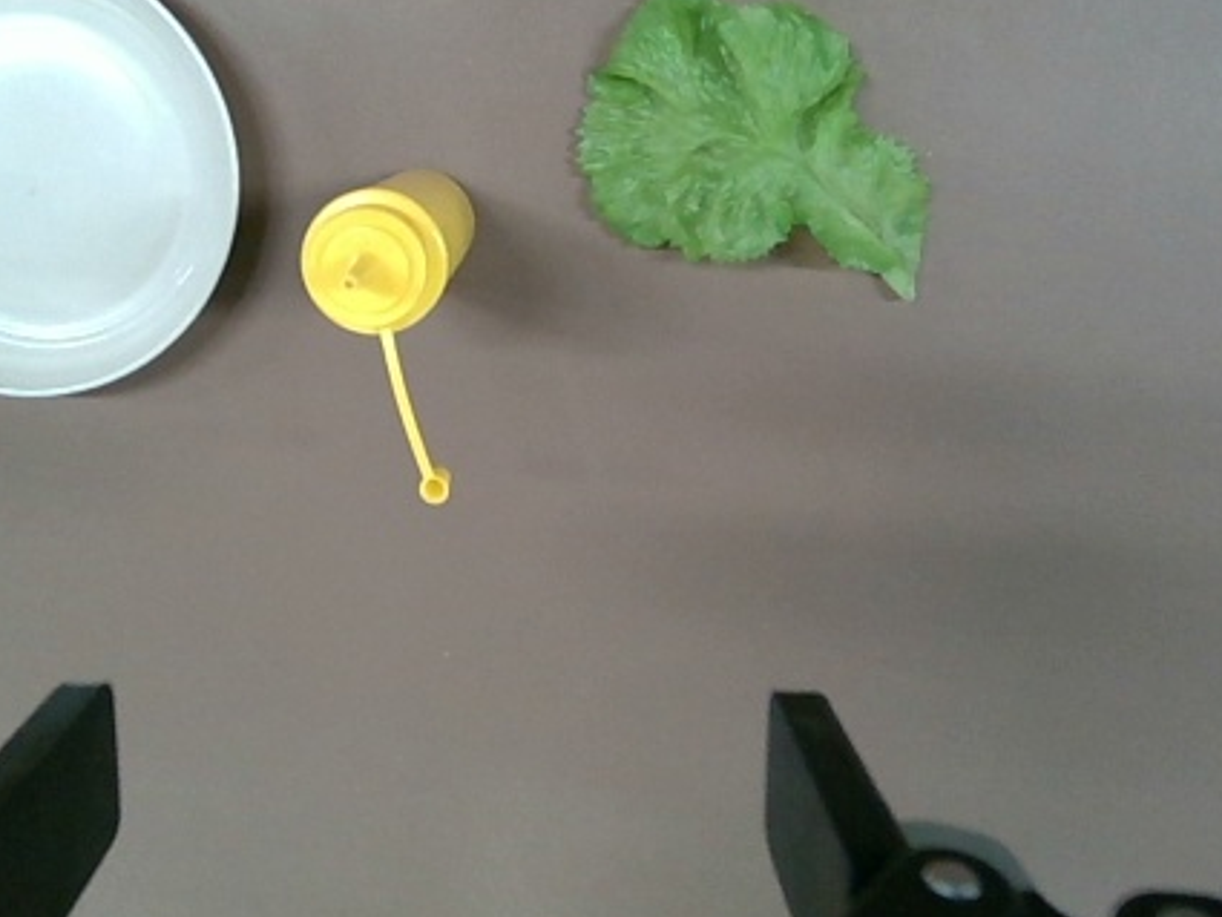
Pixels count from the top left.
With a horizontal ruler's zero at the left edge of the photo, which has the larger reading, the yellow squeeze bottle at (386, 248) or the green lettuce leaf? The green lettuce leaf.
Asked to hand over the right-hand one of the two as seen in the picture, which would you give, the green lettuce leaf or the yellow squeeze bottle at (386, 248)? The green lettuce leaf.
